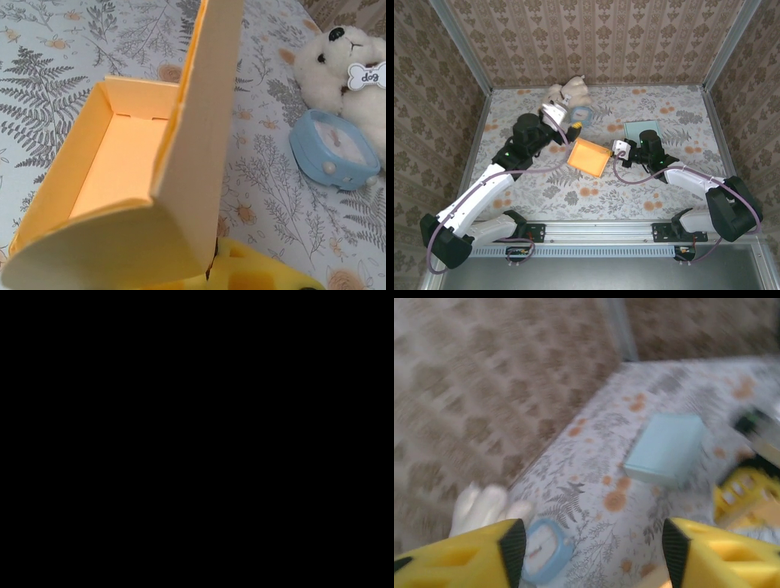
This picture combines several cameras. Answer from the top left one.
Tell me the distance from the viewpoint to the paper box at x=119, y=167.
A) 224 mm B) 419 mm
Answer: A)
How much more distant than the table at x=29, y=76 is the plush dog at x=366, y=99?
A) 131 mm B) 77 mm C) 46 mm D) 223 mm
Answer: B)
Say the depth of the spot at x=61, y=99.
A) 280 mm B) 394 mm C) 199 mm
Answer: A)
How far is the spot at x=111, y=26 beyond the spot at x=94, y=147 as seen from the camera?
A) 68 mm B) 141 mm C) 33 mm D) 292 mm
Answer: B)
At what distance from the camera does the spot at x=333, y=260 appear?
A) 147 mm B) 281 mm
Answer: B)
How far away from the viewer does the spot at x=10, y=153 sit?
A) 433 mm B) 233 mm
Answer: B)
